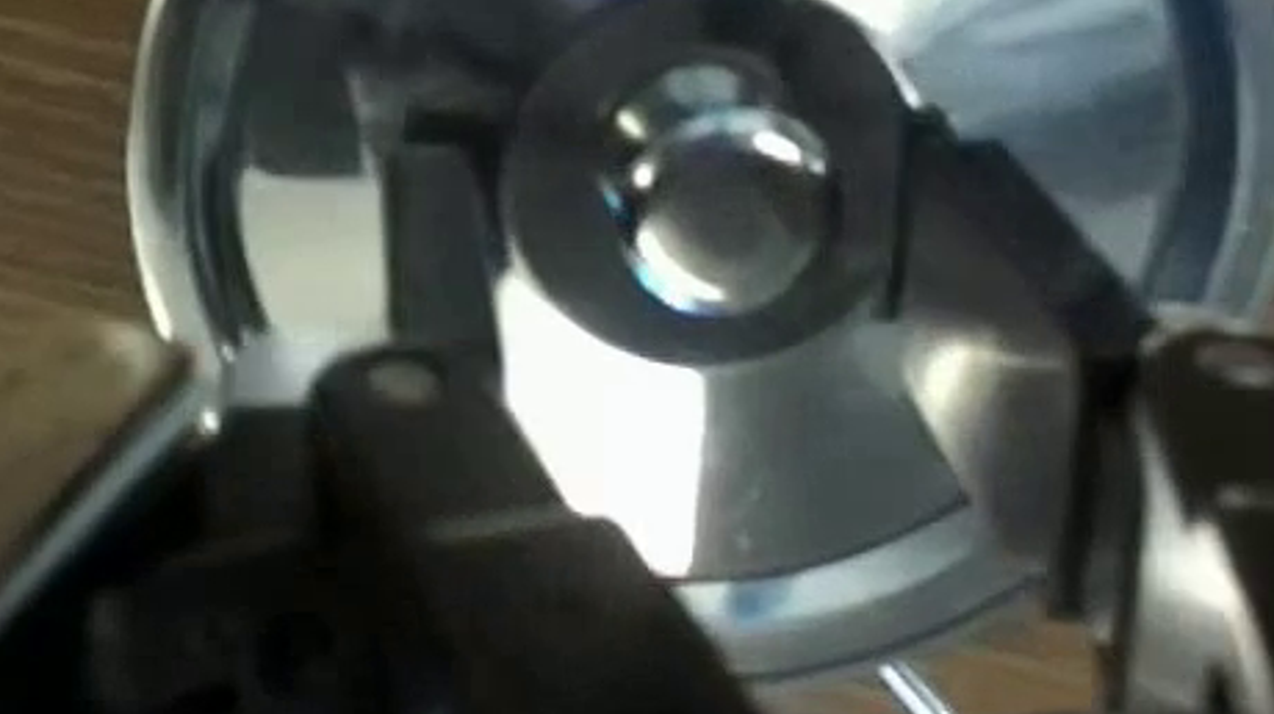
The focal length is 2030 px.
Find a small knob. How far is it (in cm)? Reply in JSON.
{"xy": [721, 186], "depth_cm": 17.3}
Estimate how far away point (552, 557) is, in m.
0.100
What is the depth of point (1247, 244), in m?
0.185
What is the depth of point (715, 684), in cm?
9.1
